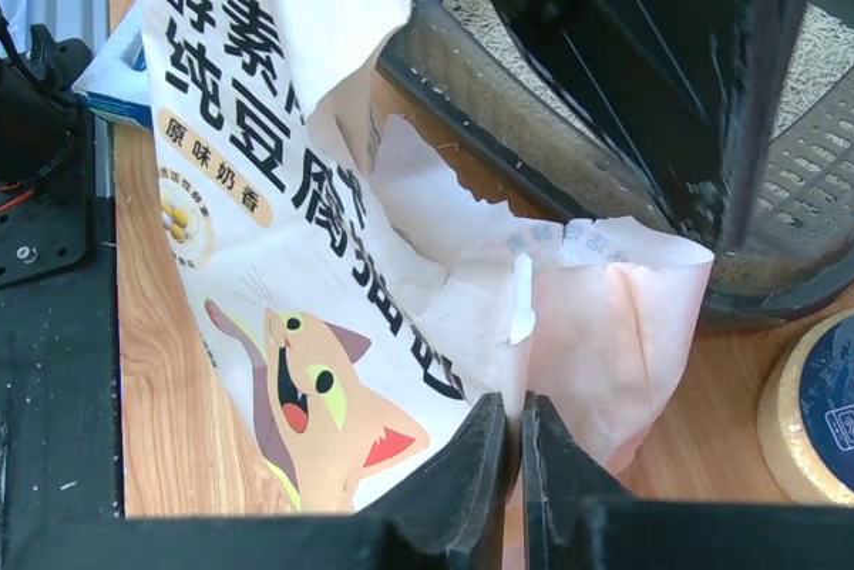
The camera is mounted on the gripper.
are your jaws left of the bag near [390, 299]? (Y/N)
N
Does 0.07 m of forward motion undershoot the bag near [390, 299], in terms of where the gripper's fingertips end up? (Y/N)
N
